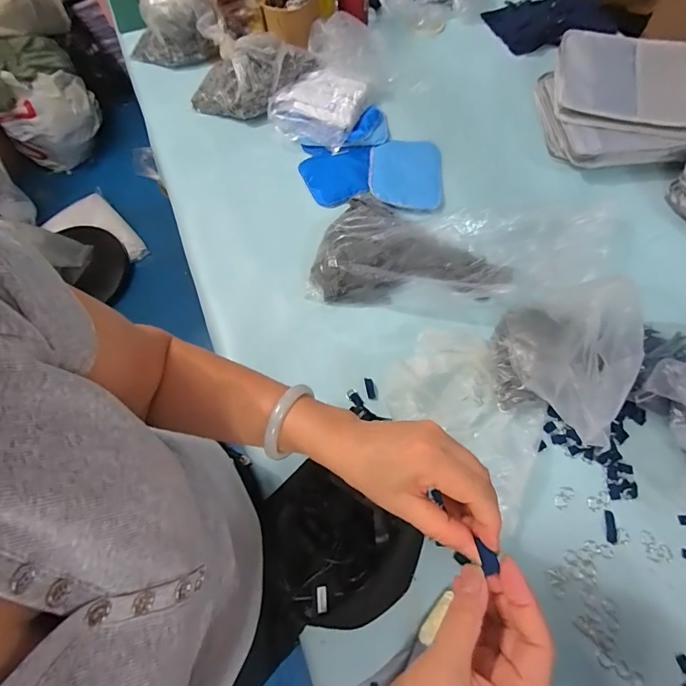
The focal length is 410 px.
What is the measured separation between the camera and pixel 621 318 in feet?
1.624

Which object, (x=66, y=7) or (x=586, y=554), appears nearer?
(x=586, y=554)

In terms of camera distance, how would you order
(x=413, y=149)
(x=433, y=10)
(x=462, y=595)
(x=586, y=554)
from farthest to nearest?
(x=433, y=10), (x=413, y=149), (x=586, y=554), (x=462, y=595)

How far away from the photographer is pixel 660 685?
0.495 meters

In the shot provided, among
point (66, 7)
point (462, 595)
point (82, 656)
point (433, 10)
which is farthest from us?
point (66, 7)

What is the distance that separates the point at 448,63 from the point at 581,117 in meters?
0.376

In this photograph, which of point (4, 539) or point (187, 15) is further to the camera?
point (187, 15)

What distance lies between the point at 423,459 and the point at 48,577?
0.207 metres

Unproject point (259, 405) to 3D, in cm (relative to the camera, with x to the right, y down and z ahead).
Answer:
(-6.8, 5.0, 35.4)

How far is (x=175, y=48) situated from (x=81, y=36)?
39.75 inches

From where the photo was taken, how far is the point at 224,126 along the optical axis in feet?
3.016

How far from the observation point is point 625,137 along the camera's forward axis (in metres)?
0.740

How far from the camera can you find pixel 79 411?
23.2 cm

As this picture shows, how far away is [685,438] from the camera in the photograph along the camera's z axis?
21.69 inches

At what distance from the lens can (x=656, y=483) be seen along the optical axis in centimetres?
57.7

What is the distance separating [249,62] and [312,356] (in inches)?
25.52

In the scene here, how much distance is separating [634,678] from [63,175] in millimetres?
2151

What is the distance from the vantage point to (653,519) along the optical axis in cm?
56.2

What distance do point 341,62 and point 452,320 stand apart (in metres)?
0.653

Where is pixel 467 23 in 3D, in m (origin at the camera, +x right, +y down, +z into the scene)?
(0.325, -0.829, 0.988)

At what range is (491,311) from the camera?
2.320 feet

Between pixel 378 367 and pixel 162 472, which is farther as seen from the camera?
pixel 378 367

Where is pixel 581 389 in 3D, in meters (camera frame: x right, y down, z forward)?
(0.272, 0.051, 0.454)
